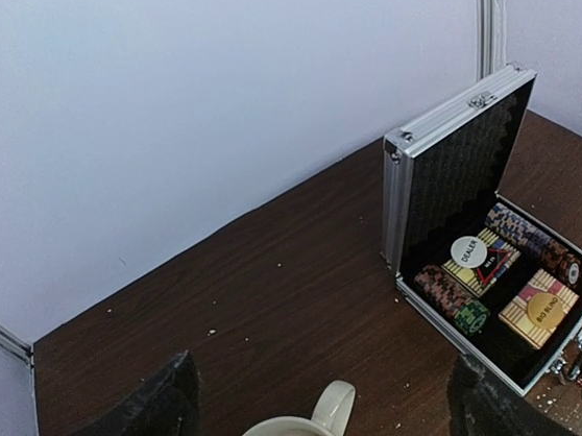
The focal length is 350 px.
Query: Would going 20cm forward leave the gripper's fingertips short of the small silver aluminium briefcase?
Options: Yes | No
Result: Yes
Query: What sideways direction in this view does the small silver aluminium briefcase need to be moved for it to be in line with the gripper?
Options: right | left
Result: left
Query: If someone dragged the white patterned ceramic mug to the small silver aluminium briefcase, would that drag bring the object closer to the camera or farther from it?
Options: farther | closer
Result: farther
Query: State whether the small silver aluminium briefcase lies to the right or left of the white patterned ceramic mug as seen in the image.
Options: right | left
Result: right
